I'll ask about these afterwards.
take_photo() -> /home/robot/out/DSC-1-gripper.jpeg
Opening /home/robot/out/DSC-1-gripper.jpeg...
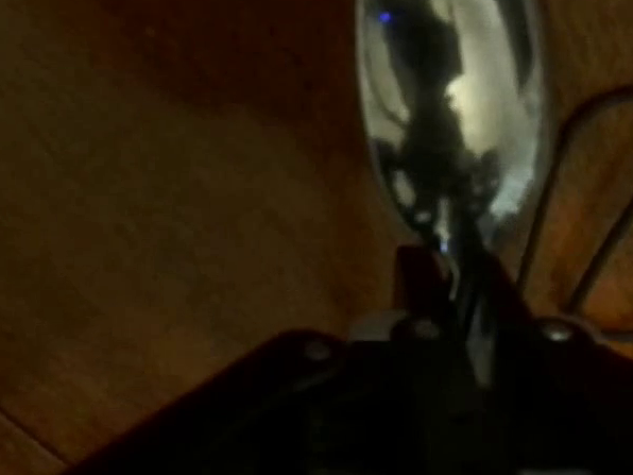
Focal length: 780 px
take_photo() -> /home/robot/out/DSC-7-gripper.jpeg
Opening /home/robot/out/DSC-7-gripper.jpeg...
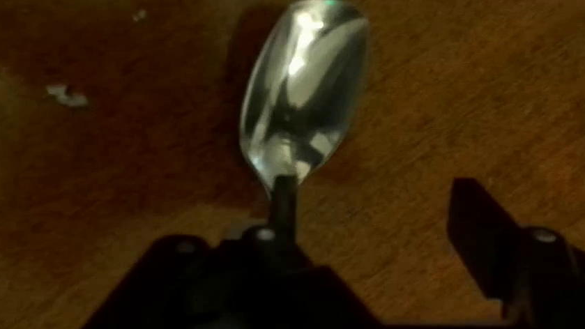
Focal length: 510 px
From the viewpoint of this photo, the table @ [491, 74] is 21 cm away.
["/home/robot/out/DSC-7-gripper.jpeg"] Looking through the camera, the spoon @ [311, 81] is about 17 cm away.
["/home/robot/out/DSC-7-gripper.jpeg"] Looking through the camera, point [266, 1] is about 16 cm away.
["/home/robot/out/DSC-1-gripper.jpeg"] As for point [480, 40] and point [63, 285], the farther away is point [63, 285].
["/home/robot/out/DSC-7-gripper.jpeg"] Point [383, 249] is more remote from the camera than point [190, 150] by 4 cm.
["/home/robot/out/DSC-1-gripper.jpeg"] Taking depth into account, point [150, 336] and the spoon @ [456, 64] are 11 cm apart.
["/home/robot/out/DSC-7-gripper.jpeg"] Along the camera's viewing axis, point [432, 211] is 21 cm out.
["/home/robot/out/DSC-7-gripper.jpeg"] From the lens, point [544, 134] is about 23 cm away.
